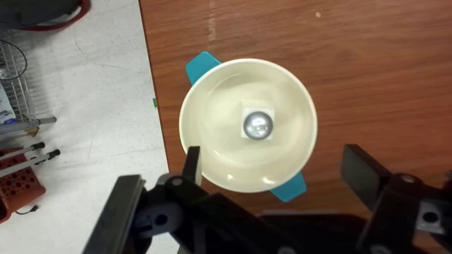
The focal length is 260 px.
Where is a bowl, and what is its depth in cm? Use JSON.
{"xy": [226, 151], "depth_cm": 29.7}
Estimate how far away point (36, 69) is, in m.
1.12
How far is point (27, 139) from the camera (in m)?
1.19
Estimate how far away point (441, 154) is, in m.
0.27
